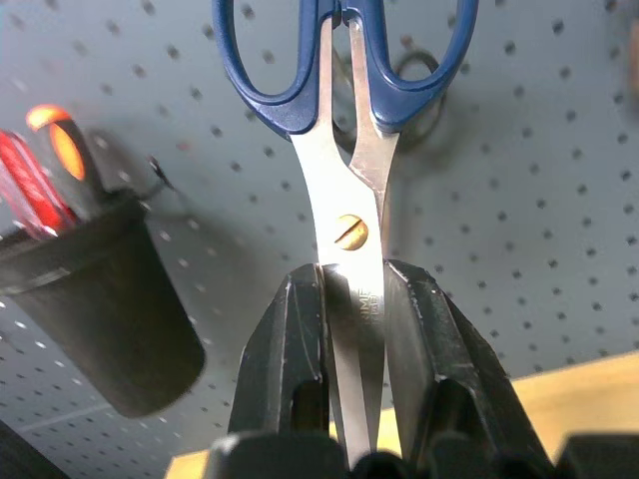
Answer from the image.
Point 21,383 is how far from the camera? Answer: Maybe 37.7 centimeters.
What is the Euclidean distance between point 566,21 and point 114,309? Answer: Approximately 28.0 centimeters.
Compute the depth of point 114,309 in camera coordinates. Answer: 21.1 centimeters or so.
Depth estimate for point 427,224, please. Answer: That's 26.1 centimeters.
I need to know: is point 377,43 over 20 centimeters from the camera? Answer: no
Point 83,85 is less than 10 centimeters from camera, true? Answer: no
